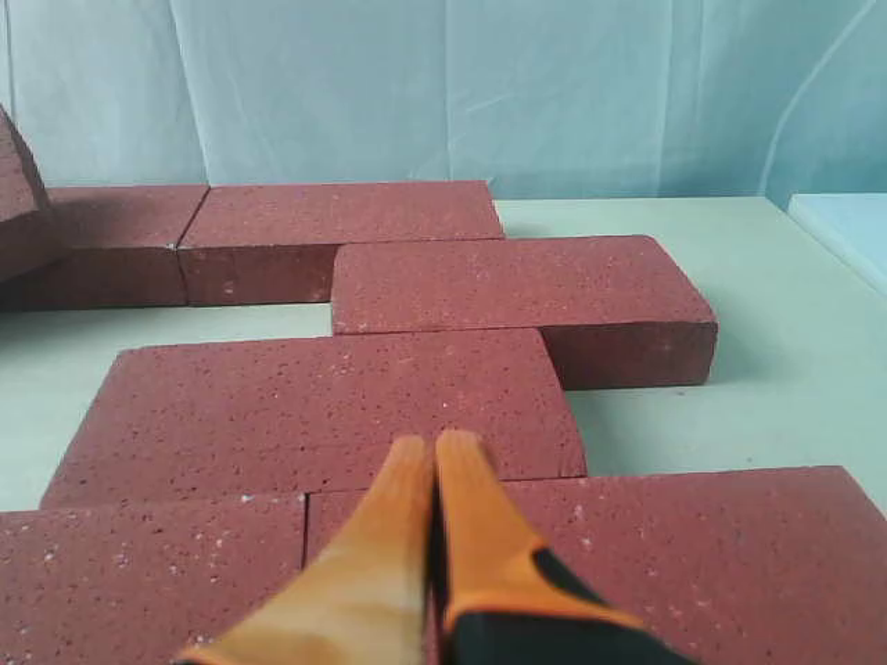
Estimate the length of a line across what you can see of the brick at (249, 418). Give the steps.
True size ≈ 23.3 cm
Edge pixels: (80, 428), (565, 401)
Size in the image = sqrt((565 - 80)^2 + (428 - 401)^2) = 486 px
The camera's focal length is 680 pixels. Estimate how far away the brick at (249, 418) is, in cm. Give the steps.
Distance = focal length * true size / size in the image = 680 * 23.3 / 486 = 32.6 cm
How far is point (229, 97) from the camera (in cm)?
64.6
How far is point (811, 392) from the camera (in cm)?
43.0
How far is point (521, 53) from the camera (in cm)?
63.1
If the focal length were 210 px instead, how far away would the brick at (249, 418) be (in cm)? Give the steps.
Distance = focal length * true size / size in the image = 210 * 23.3 / 486 = 10.1 cm
